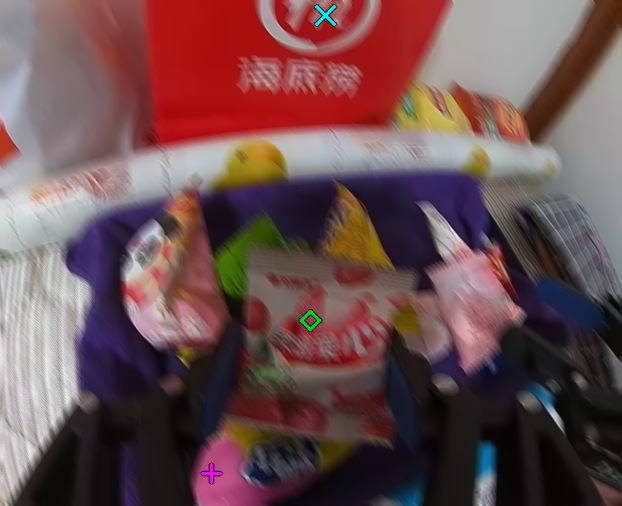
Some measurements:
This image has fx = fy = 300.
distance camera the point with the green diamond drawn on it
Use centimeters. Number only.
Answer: 10.6
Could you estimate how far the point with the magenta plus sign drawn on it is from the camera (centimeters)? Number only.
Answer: 9.9
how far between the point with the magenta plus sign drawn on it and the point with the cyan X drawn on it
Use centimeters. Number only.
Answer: 26.6
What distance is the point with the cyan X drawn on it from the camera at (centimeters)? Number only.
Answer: 15.5
